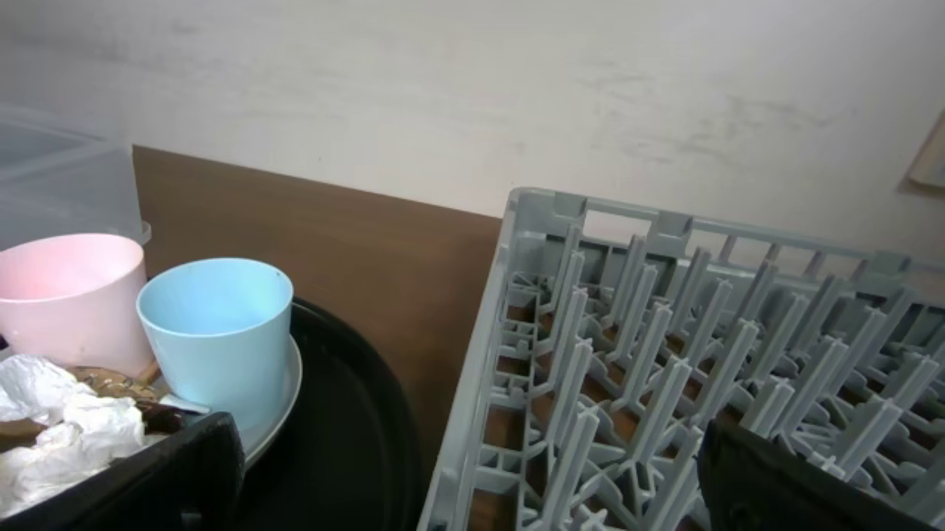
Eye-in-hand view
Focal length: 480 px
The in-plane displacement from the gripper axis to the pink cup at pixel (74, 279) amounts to 9.6 inches left and 2.3 inches down.
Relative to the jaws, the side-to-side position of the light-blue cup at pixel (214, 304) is 6.2 inches left.
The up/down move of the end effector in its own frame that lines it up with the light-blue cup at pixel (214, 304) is 2.9 inches down.
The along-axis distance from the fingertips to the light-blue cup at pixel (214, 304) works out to 7.2 inches.
